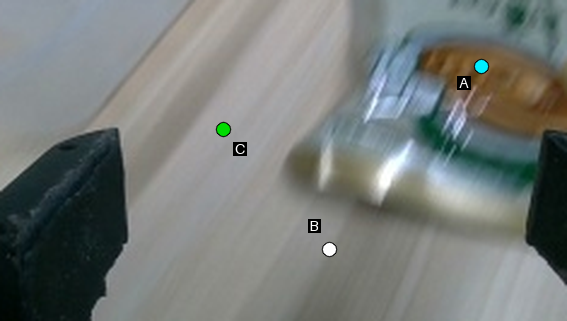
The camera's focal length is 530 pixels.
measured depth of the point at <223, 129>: 17.6 centimetres
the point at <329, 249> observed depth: 16.0 centimetres
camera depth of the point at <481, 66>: 16.9 centimetres
